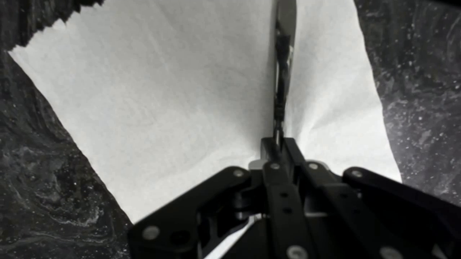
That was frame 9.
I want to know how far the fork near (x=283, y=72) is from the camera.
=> 15.7 cm.
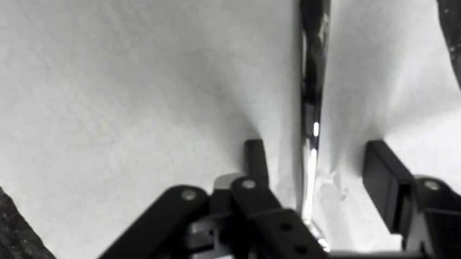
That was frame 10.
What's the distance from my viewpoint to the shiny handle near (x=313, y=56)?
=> 15.3 cm.
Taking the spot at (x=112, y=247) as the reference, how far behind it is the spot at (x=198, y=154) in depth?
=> 7.4 cm.
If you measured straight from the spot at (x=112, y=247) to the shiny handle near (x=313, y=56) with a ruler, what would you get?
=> 10.1 cm.
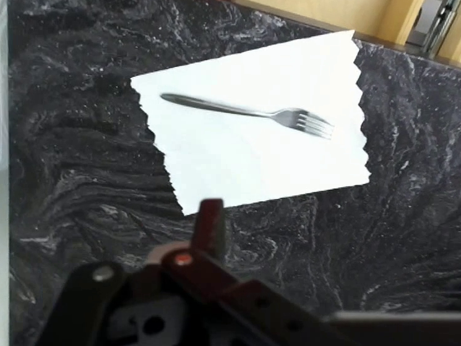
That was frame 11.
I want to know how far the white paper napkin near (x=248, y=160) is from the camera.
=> 55.7 cm.
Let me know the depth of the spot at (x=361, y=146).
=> 53.6 cm.
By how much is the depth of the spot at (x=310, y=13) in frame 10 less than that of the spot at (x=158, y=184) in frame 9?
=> 4.6 cm.
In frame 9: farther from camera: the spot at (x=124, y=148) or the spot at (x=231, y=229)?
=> The spot at (x=124, y=148).
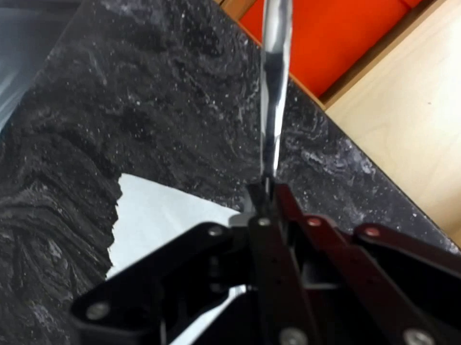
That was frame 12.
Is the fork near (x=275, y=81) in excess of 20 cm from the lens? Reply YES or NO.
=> NO.
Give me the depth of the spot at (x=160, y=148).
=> 31.4 cm.
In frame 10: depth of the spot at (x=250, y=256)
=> 10.5 cm.
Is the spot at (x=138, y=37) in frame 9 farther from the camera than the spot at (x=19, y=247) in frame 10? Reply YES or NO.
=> NO.
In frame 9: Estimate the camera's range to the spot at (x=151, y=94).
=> 16.9 cm.
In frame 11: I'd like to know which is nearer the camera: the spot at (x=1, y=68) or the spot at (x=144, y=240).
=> The spot at (x=1, y=68).
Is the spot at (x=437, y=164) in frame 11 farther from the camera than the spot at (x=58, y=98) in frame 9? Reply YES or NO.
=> YES.
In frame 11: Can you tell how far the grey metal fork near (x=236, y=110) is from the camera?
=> 52.2 cm.
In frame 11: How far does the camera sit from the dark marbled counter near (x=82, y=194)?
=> 59.5 cm.
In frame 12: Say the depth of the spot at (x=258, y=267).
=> 9.5 cm.
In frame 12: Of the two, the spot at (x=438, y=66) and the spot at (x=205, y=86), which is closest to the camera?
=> The spot at (x=205, y=86).
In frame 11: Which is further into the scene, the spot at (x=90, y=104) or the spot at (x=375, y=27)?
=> The spot at (x=375, y=27).
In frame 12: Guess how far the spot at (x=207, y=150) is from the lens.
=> 30.4 cm.
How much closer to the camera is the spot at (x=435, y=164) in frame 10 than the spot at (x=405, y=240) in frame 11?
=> 44.8 cm.
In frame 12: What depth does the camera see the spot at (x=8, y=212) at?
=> 37.5 cm.
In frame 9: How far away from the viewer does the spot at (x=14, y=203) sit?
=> 20.2 cm.
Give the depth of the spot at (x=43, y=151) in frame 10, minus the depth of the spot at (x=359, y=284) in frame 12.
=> 8.2 cm.
